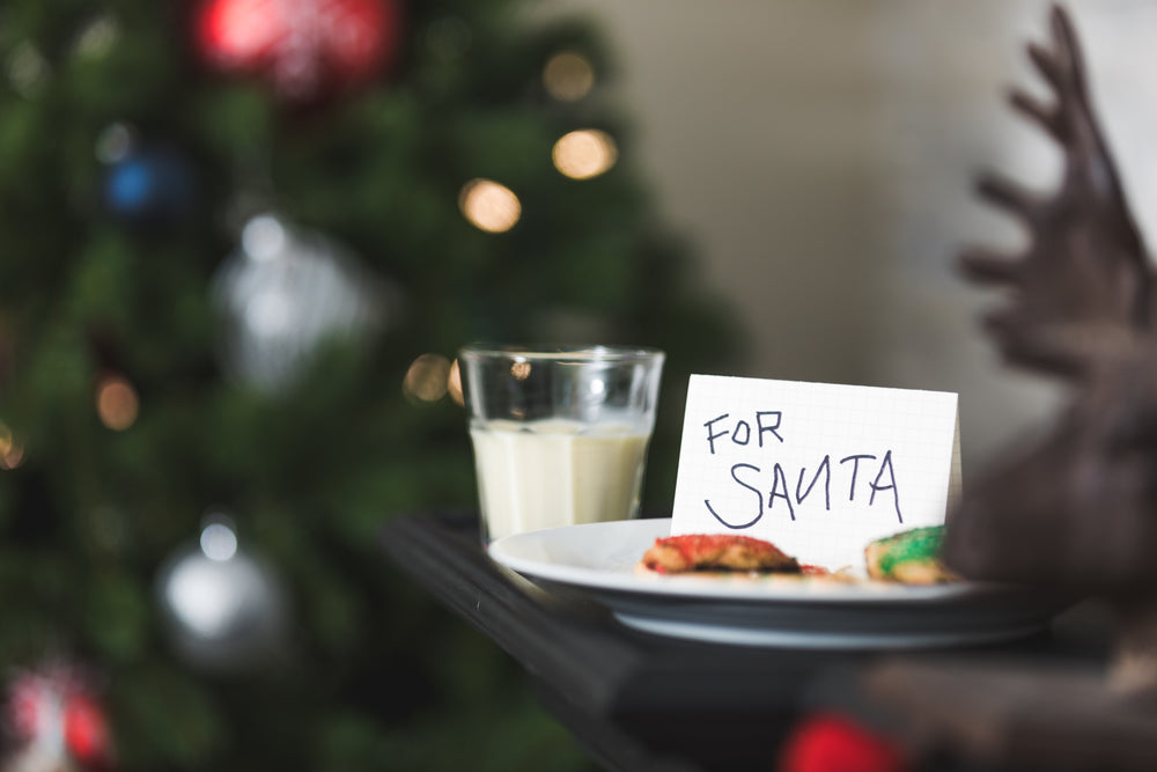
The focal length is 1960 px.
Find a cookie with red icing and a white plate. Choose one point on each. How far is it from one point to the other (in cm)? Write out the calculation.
Cookie with red icing: at (716, 554), depth: about 74.2 cm
White plate: at (767, 597), depth: about 66.0 cm
Gap across the image: about 1.3 cm
Depth gap = 74.2 - 66.0 = 8.2 cm
Distance = sqrt(gap across the image^2 + depth gap^2) = sqrt(1.3^2 + 8.2^2) = 8.3 cm
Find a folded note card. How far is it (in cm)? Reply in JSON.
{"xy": [815, 463], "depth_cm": 79.2}
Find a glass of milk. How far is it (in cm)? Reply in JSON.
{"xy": [558, 432], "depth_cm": 92.8}
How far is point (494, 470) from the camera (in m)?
0.940
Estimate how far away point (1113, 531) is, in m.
0.571
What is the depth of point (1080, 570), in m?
0.575
